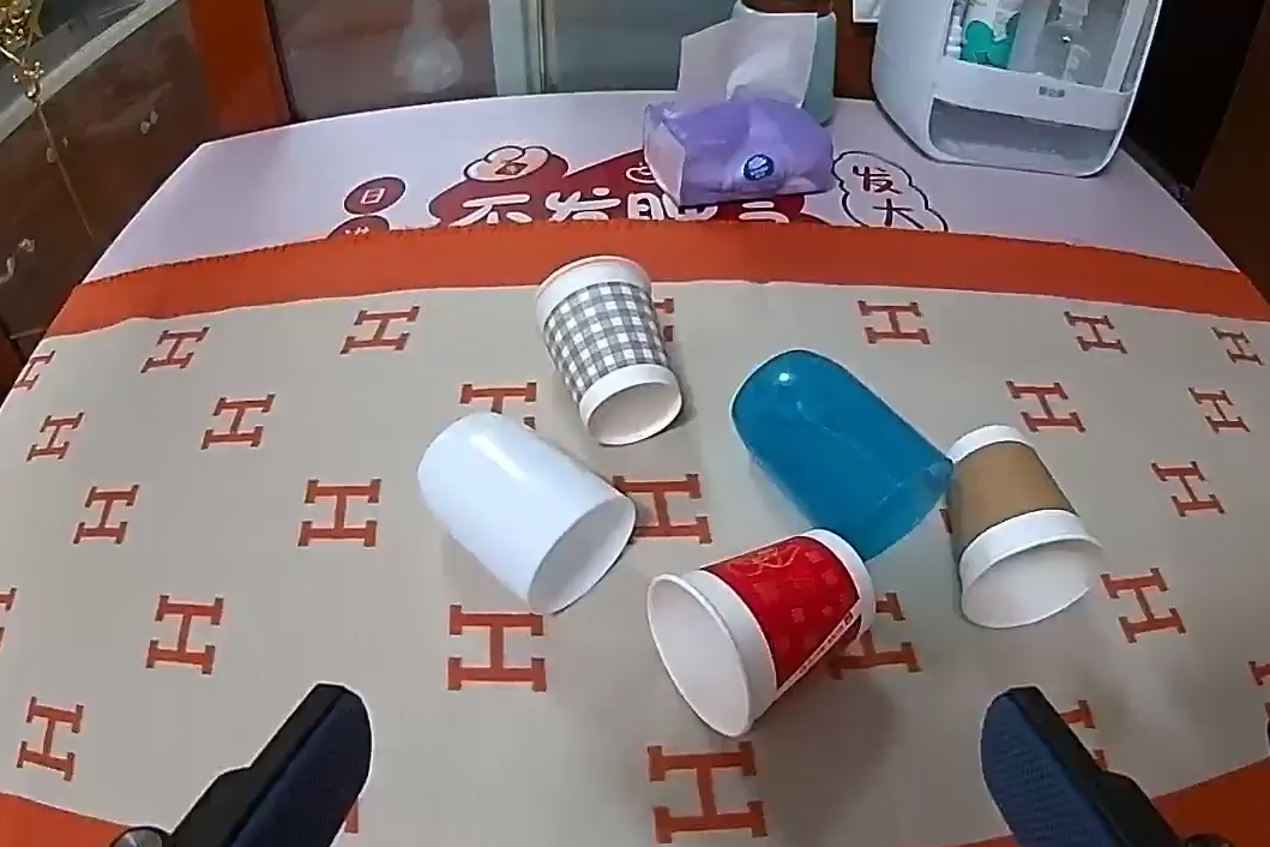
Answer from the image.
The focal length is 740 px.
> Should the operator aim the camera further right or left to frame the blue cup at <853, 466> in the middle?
Right
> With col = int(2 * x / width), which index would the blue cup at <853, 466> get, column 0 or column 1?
Column 1
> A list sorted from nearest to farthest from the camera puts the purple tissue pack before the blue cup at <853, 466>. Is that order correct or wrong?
Wrong
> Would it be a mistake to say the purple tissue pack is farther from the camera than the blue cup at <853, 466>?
No
